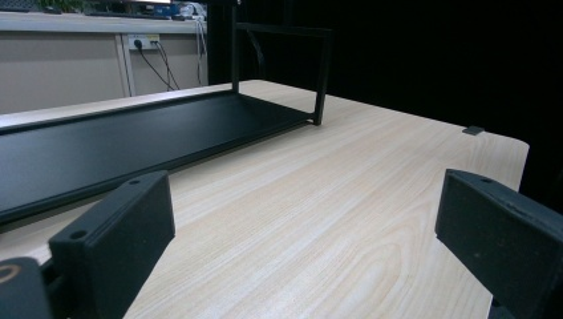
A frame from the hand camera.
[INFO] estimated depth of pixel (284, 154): 36.3 cm
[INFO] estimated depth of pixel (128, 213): 6.9 cm
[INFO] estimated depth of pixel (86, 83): 142.6 cm
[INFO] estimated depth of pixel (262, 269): 19.1 cm
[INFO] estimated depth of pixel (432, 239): 22.7 cm
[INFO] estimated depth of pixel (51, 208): 22.7 cm
